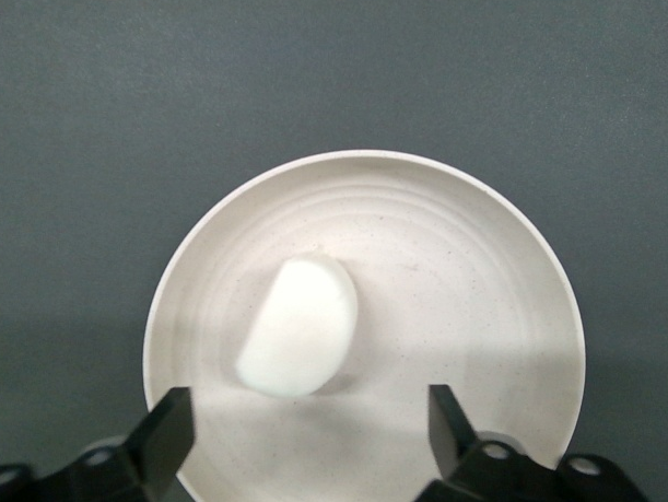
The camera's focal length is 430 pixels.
Q1. Please tell me the depth of the bun located at 302,329 as seen from the camera. No need to be exact. Say it as you would aloud.
A1. twenty centimetres

Q2. Please tell me the depth of the plate located at 478,272 as seen from the camera. No need to be exact. Say it as you would aloud.
A2. twenty centimetres

Q3. Please tell me the depth of pixel 444,393 as seen from the camera. No need to be exact. Say it as you would aloud.
A3. fourteen centimetres

